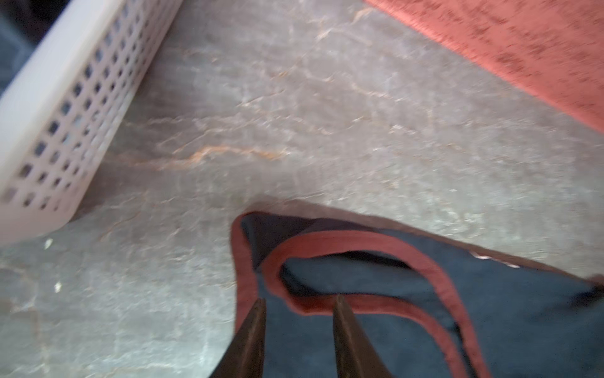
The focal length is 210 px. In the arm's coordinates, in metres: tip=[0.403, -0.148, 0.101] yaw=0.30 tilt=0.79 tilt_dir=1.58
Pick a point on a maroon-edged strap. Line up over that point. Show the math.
Maroon-edged strap: at (319, 243)
Spot straight below the gripper: (272, 282)
Gap right in the picture ≈ 0.038 m
Gap up in the picture ≈ 0.029 m
Picture right, in the arm's axes = (cos(yaw), sin(yaw)) = (cos(0.30), sin(0.30)) = (0.955, 0.296)
Picture up, in the arm's axes = (-sin(yaw), cos(yaw)) = (-0.296, 0.955)
Move = gap right × picture right + gap up × picture up = 0.038 × (0.955, 0.296) + 0.029 × (-0.296, 0.955) = (0.028, 0.039) m
Target = tip + move = (0.403, -0.148) + (0.028, 0.039) = (0.431, -0.109) m
Length of the move = √(0.028² + 0.039²) = 0.048 m
Lined up to begin with (within 0.02 m)? 0.048 ≥ 0.02, so no
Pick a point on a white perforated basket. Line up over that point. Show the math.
White perforated basket: at (66, 100)
Spot straight below the gripper: (272, 282)
Gap right in the picture ≈ -0.113 m
Gap up in the picture ≈ 0.088 m
Picture right, in the arm's axes = (cos(yaw), sin(yaw)) = (cos(0.30), sin(0.30)) = (0.955, 0.296)
Picture up, in the arm's axes = (-sin(yaw), cos(yaw)) = (-0.296, 0.955)
Move = gap right × picture right + gap up × picture up = -0.113 × (0.955, 0.296) + 0.088 × (-0.296, 0.955) = (-0.134, 0.051) m
Target = tip + move = (0.403, -0.148) + (-0.134, 0.051) = (0.269, -0.097) m
Length of the move = √((-0.134)² + 0.051²) = 0.143 m
Lined up to begin with (within 0.02 m)? 0.143 ≥ 0.02, so no
